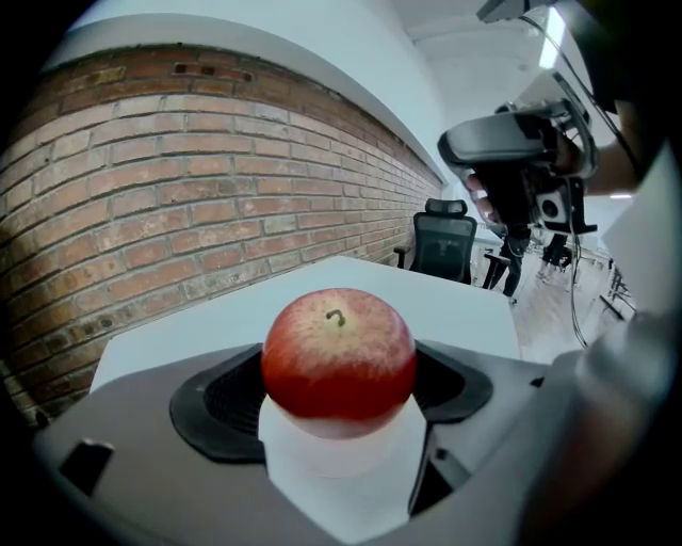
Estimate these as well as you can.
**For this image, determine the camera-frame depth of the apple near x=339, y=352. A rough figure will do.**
53 millimetres

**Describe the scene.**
A gripper with dark pads holds a red apple in front of a white table. A brick wall runs along the left, and a black office chair stands behind the table. On the right, a hand is near another dark device with cables in a bright room.

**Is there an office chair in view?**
Yes, a black one.

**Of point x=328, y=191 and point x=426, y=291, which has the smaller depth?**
point x=426, y=291

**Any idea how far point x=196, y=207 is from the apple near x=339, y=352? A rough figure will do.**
427 millimetres

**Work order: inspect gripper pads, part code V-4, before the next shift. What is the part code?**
V-4

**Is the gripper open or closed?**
The gripper is partly open, with its jaws around an apple.

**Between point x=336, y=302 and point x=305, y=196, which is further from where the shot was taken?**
point x=305, y=196

